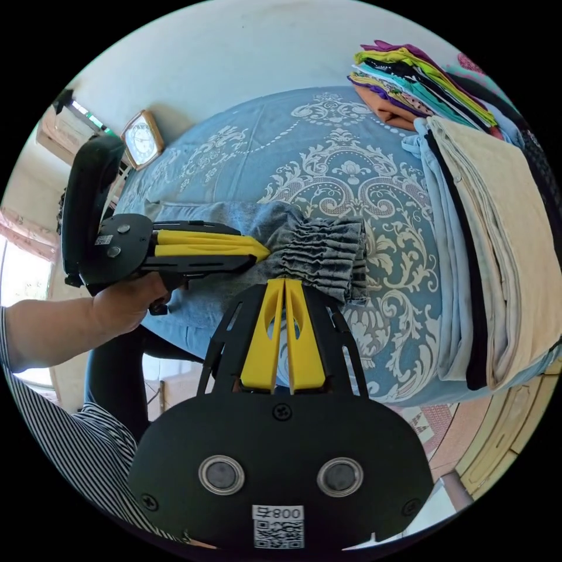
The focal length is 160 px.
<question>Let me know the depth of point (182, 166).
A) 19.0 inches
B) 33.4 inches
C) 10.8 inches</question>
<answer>A) 19.0 inches</answer>
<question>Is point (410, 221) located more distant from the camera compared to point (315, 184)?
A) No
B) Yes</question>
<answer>A) No</answer>
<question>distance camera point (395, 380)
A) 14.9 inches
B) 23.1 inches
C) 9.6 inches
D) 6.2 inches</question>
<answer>D) 6.2 inches</answer>
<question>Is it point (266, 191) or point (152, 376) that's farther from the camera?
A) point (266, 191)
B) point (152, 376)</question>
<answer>B) point (152, 376)</answer>
